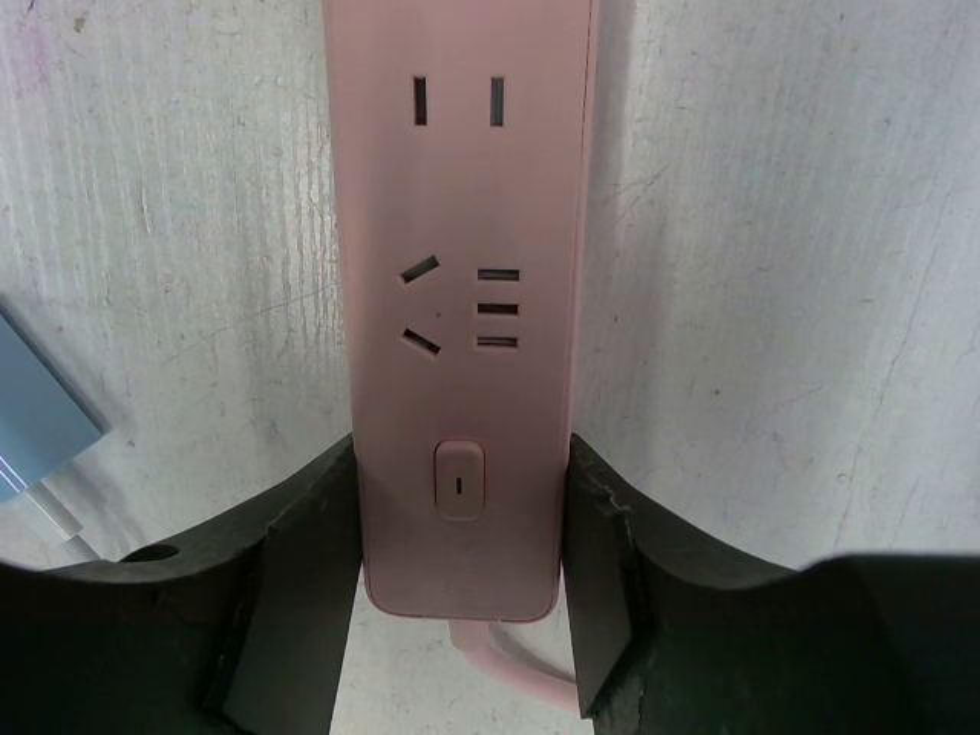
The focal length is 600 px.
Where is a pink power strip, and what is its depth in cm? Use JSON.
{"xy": [461, 98], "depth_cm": 9.7}
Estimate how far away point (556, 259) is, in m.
0.106
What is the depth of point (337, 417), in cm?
15.0
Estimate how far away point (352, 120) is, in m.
0.099
